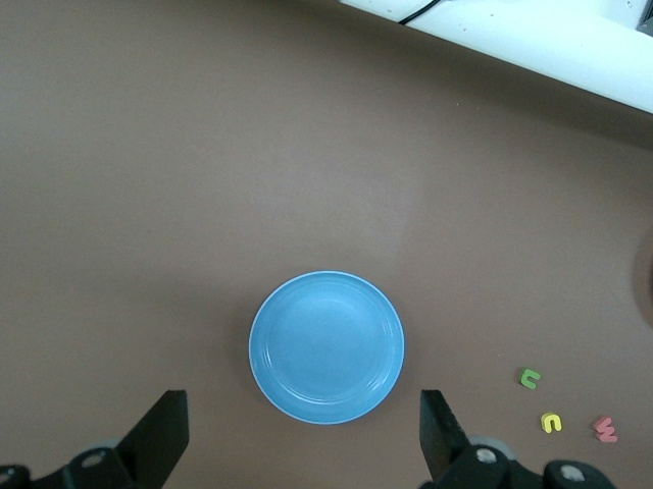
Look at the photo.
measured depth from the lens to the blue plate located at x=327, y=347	52.2 cm.
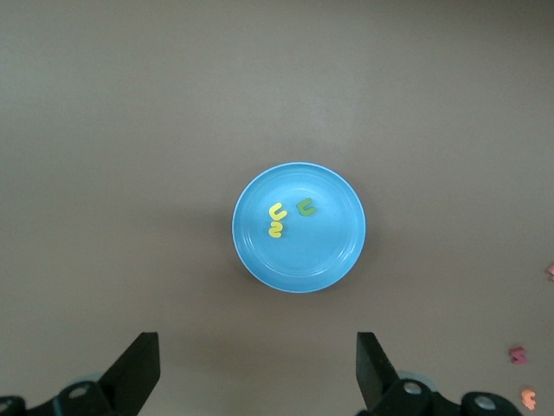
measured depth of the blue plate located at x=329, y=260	52.1 cm.
